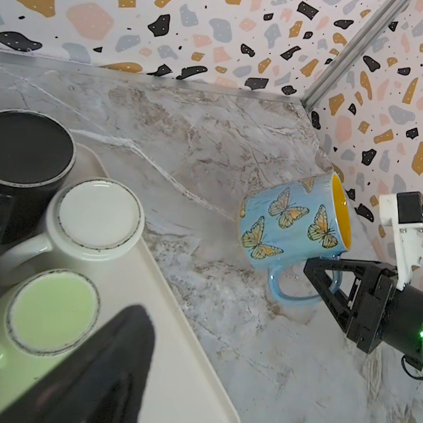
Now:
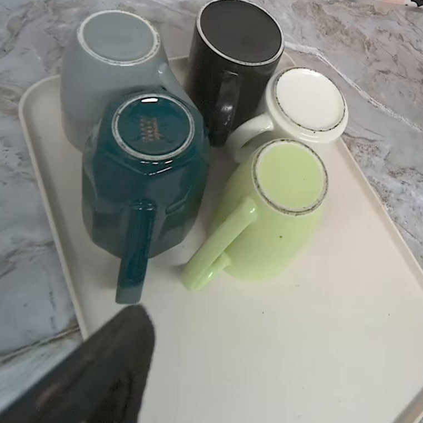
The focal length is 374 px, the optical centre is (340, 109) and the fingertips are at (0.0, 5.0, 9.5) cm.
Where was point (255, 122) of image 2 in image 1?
[29, 244]
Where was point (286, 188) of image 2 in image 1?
[45, 327]
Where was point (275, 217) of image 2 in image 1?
[28, 361]
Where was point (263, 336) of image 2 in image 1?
out of view
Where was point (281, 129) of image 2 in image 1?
[60, 251]
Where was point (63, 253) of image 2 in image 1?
out of view
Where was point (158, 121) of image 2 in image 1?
out of view
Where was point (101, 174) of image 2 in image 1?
out of view
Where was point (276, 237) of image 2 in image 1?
[29, 379]
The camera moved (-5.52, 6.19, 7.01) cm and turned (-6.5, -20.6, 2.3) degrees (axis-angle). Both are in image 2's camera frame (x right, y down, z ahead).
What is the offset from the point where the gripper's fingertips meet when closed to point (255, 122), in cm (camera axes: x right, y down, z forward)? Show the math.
Same point in image 1: (29, 244)
Lens distortion: small, but non-square pixels can throw off triangulation
Estimated depth ≈ 32.2 cm
Right of the camera = (x - centre x) × depth / focal length = (255 - 340) × 32.2 / 374 = -7.3 cm
Down from the camera = (y - centre y) × depth / focal length = (122 - 109) × 32.2 / 374 = 1.1 cm
From the fingertips = (right, down, depth) - fingertips = (-7.3, 1.1, 32.2) - (0.0, 5.0, 9.5) = (-7.3, -3.9, 22.7) cm
Would the fingertips close on that exact spot? no
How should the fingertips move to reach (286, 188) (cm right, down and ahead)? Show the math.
Same point in image 1: (45, 327)
Lens distortion: small, but non-square pixels can throw off triangulation
Estimated depth ≈ 25.7 cm
Right of the camera ≈ -3.7 cm
Down from the camera ≈ 5.1 cm
From the fingertips = (right, down, depth) - fingertips = (-3.7, 5.1, 25.7) - (0.0, 5.0, 9.5) = (-3.7, 0.1, 16.2) cm
Would the fingertips close on that exact spot? no
